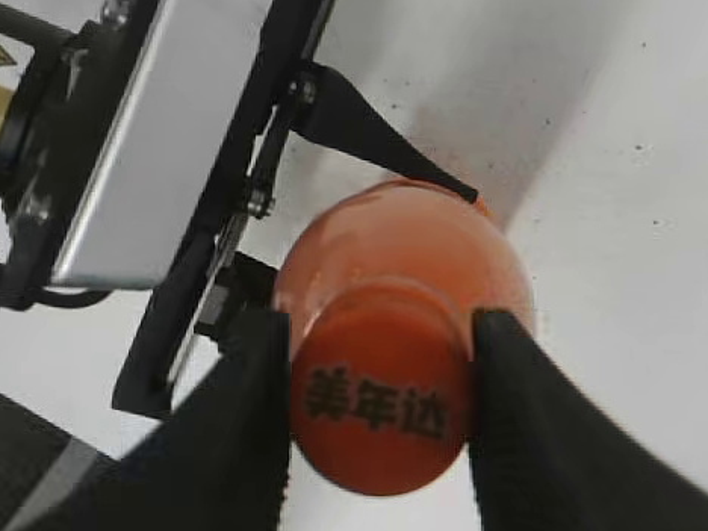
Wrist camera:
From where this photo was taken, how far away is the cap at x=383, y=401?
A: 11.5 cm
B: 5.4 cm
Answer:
A: 11.5 cm
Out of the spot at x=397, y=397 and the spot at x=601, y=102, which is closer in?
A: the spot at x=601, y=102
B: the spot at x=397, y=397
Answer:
B: the spot at x=397, y=397
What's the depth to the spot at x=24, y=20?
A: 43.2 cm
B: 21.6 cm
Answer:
B: 21.6 cm
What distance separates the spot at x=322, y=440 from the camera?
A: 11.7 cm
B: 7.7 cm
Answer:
A: 11.7 cm
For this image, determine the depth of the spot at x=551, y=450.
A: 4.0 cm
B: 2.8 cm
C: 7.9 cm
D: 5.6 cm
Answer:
C: 7.9 cm
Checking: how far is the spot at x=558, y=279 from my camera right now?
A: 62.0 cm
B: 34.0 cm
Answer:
B: 34.0 cm
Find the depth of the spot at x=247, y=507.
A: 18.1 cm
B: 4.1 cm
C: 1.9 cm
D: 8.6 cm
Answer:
D: 8.6 cm
